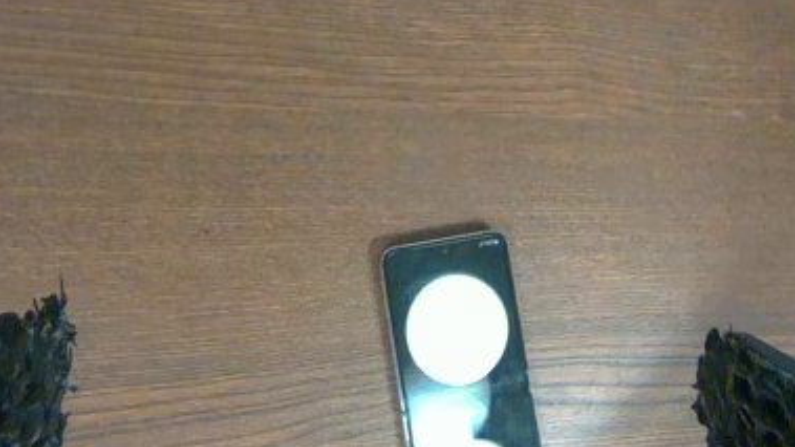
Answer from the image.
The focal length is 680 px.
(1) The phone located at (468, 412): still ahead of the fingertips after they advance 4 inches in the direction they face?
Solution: Yes.
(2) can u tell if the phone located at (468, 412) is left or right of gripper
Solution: Right.
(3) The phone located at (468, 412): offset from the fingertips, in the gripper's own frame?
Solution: 1.5 inches right / 8.9 inches down / 7.3 inches forward.
